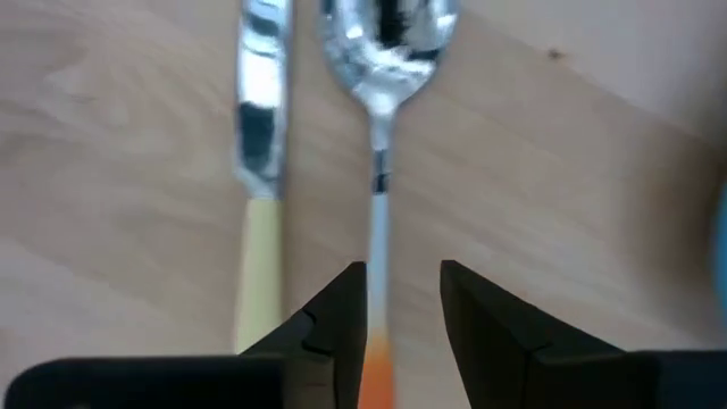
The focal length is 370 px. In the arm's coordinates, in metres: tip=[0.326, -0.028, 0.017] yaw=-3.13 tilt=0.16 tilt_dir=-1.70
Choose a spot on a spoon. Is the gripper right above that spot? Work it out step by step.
Spoon: at (381, 169)
Going straight down, the gripper lands at: (392, 246)
Offset right in the picture ≈ -0.004 m
Offset up in the picture ≈ 0.028 m
Picture right, in the arm's axes = (cos(yaw), sin(yaw)) = (cos(-3.13), sin(-3.13)) = (-1.000, -0.012)
Picture up, in the arm's axes = (-sin(yaw), cos(yaw)) = (0.012, -1.000)
Move = offset right × picture right + offset up × picture up = -0.004 × (-1.000, -0.012) + 0.028 × (0.012, -1.000) = (0.004, -0.028) m
Goal = tip + move = (0.326, -0.028) + (0.004, -0.028) = (0.330, -0.056) m
Length of the move = √(0.004² + (-0.028)²) = 0.028 m
Lined up (within 0.02 m)? 0.028 ≥ 0.02, so no
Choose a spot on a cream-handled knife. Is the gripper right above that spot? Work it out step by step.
Cream-handled knife: at (259, 228)
Going straight down, the gripper lands at: (392, 246)
Offset right in the picture ≈ -0.047 m
Offset up in the picture ≈ 0.008 m
Picture right, in the arm's axes = (cos(yaw), sin(yaw)) = (cos(-3.13), sin(-3.13)) = (-1.000, -0.012)
Picture up, in the arm's axes = (-sin(yaw), cos(yaw)) = (0.012, -1.000)
Move = offset right × picture right + offset up × picture up = -0.047 × (-1.000, -0.012) + 0.008 × (0.012, -1.000) = (0.047, -0.007) m
Goal = tip + move = (0.326, -0.028) + (0.047, -0.007) = (0.373, -0.035) m
Length of the move = √(0.047² + (-0.007)²) = 0.048 m
Lined up (within 0.02 m)? 0.048 ≥ 0.02, so no
